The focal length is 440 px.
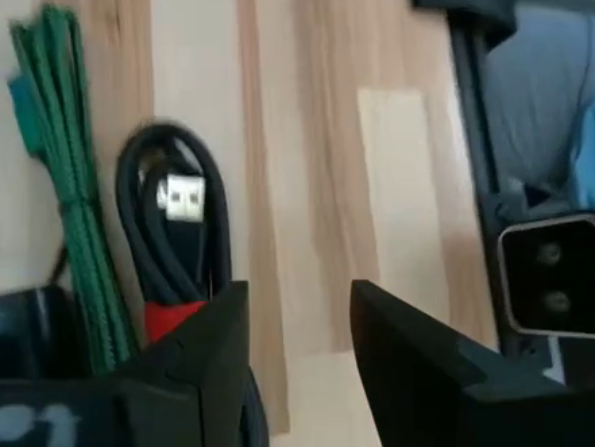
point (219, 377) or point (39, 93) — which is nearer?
point (219, 377)

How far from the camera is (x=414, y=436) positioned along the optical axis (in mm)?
74

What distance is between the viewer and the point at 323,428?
0.16 metres

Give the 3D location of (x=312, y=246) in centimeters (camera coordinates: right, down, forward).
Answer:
(0.6, 0.9, 17.6)

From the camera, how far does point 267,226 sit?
17.2 centimetres

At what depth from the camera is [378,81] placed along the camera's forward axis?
203 mm

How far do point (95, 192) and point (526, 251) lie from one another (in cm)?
16.6

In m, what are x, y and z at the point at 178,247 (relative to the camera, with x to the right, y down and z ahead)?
(-0.039, 0.008, 0.139)

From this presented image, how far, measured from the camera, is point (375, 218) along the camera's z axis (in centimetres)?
18.9

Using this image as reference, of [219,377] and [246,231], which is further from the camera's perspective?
[246,231]

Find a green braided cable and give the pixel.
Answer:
[68,180]

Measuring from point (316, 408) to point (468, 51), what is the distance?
0.603 ft

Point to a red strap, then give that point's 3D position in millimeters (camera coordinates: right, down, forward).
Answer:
[165, 318], at (-40, 29, 129)

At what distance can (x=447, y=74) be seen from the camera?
217 mm

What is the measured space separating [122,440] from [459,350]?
2.13 inches

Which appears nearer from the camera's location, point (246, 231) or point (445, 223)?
point (246, 231)

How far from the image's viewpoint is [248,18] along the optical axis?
0.615 ft

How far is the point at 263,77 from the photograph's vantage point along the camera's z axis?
184 millimetres

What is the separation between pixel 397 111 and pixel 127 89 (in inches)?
4.64
